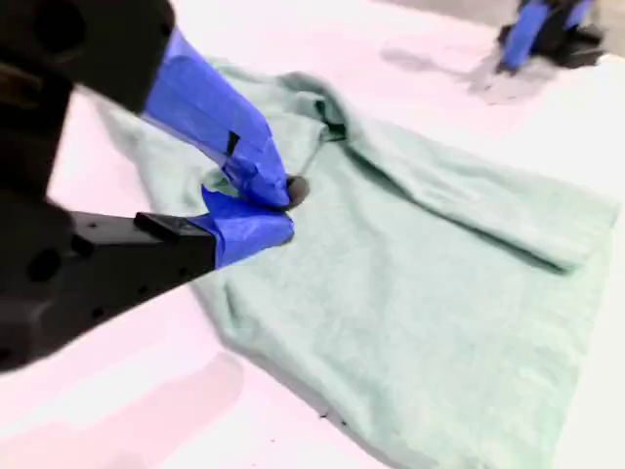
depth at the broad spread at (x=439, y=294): 18.7cm
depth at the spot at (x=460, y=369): 15.8cm
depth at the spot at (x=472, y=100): 38.8cm
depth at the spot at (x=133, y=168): 24.0cm
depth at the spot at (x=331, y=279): 18.8cm
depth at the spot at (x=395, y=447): 13.3cm
